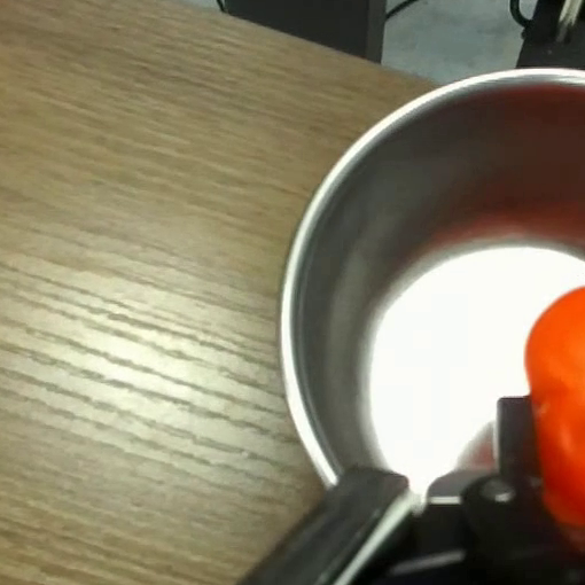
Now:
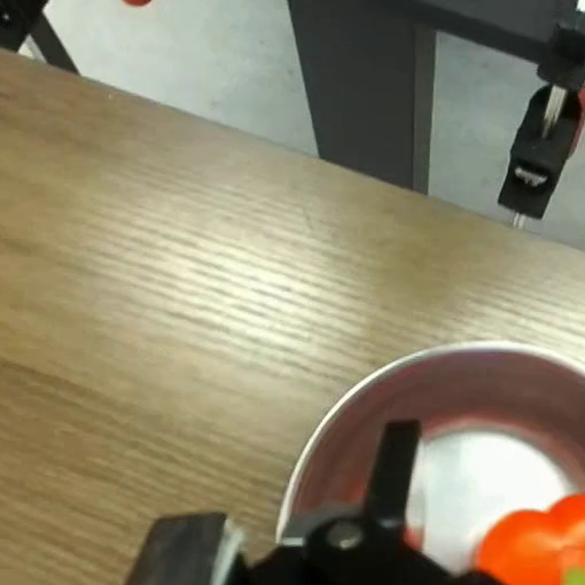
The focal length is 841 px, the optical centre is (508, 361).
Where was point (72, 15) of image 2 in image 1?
out of view
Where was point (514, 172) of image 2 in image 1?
hidden
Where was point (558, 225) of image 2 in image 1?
hidden
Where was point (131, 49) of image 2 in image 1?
hidden
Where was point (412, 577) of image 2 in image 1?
on the gripper
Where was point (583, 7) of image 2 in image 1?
out of view
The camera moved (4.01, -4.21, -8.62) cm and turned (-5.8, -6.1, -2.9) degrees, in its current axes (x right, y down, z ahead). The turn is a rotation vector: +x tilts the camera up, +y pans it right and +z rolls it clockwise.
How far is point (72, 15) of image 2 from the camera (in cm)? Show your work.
In image 1: out of view, so can't triangulate
Depth by eye ≈ 109.5 cm
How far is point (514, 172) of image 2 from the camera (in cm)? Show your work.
In image 1: hidden, so can't triangulate
Depth by eye ≈ 38.1 cm
